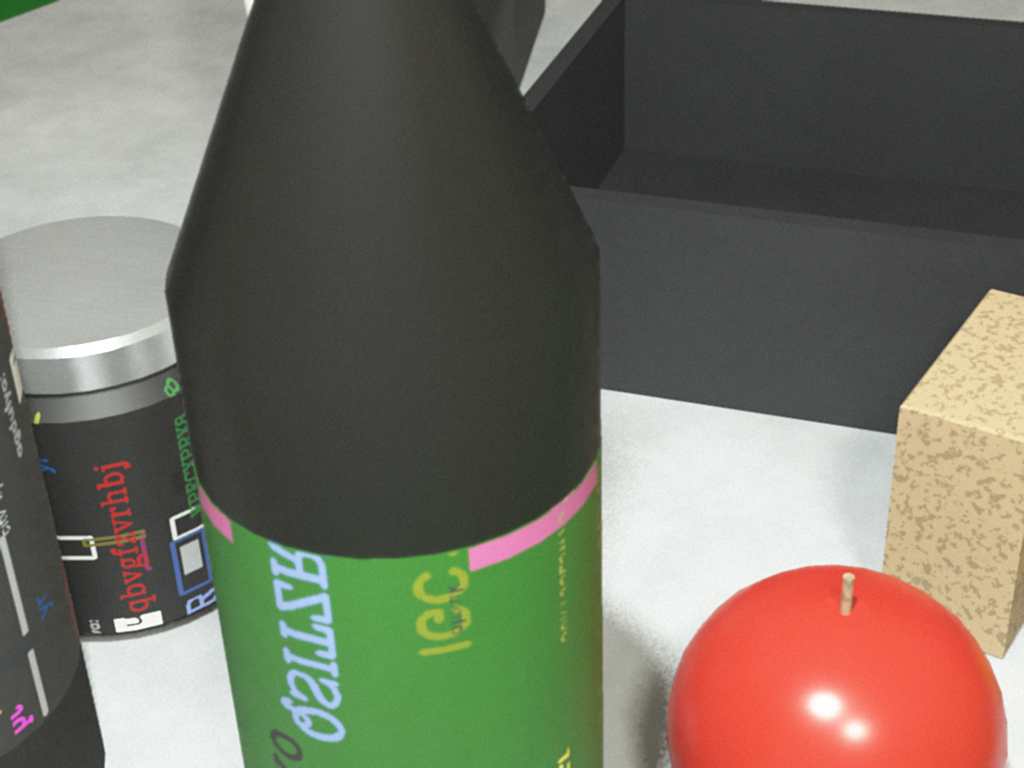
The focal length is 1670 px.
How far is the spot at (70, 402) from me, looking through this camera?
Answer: 447mm
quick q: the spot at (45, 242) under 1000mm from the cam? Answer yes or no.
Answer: Yes
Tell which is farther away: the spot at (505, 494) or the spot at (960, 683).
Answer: The spot at (960, 683)
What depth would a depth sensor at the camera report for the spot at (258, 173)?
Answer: 261mm
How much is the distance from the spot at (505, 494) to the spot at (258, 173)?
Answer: 67mm
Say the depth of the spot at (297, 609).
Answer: 291mm
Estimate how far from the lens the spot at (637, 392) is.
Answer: 593mm
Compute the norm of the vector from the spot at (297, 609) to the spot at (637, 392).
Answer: 315mm
